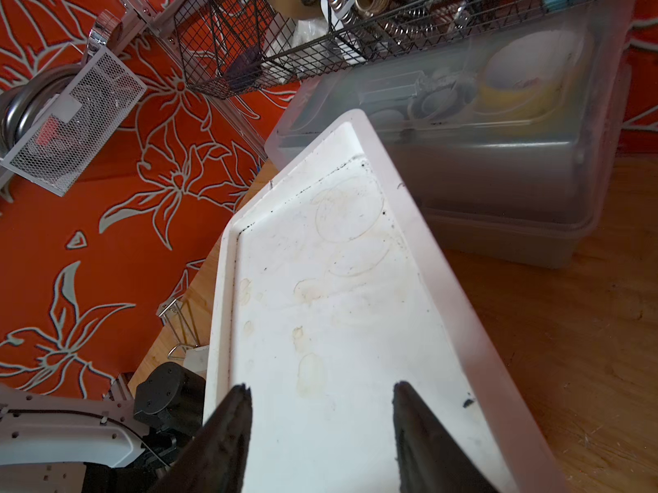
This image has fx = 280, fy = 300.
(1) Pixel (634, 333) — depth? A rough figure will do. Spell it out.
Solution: Thirty centimetres
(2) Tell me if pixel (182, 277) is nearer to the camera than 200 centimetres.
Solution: Yes
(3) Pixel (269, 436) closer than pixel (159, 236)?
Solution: Yes
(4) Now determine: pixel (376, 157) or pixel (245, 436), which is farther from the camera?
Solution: Pixel (376, 157)
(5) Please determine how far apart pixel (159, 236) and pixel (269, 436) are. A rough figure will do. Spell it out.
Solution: Seventy-two centimetres
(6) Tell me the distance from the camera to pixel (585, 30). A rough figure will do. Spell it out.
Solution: Twenty-five centimetres
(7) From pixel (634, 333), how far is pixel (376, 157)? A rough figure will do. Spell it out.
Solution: Thirty-three centimetres
